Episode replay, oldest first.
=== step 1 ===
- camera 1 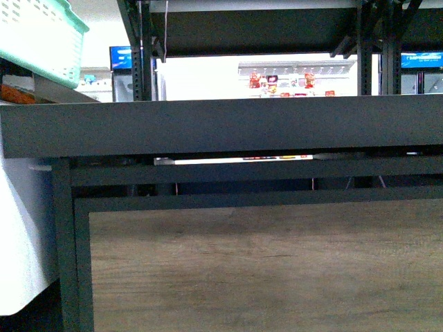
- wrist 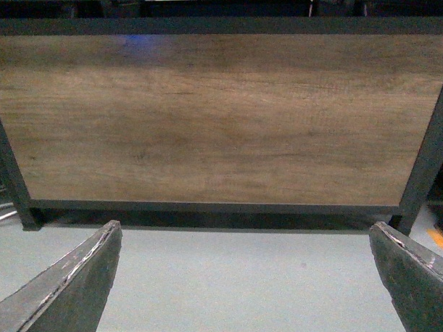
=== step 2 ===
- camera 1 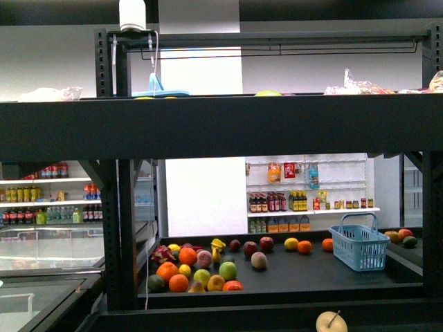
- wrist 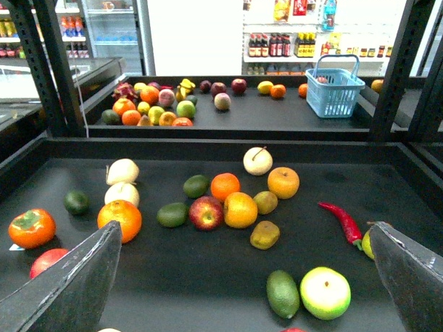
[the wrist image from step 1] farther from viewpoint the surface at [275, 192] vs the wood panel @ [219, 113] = the surface at [275, 192]
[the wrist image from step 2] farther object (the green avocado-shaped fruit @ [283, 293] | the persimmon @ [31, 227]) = the persimmon
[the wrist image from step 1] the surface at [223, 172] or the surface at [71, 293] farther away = the surface at [223, 172]
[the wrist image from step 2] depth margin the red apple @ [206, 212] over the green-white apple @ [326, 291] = 17.6 centimeters
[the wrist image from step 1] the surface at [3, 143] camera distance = 65.9 centimeters
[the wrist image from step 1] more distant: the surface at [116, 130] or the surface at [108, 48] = the surface at [116, 130]
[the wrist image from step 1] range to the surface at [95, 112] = 62.2 centimeters
